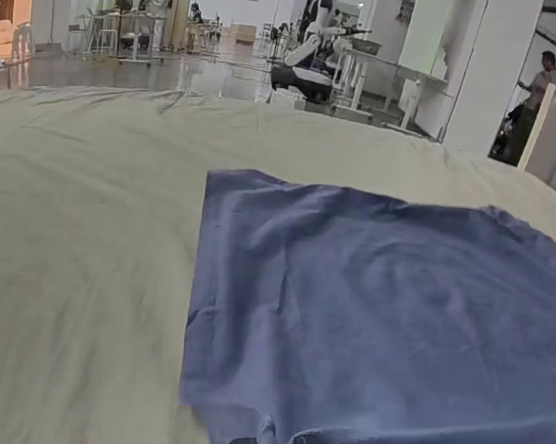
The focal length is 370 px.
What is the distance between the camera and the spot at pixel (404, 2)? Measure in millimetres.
5061 millimetres

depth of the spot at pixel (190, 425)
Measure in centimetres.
18.7 centimetres

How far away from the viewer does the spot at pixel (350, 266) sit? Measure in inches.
14.3 inches

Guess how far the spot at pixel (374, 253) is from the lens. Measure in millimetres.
399 millimetres

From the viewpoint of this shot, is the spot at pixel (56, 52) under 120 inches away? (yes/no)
No

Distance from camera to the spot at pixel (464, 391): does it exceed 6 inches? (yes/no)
Yes

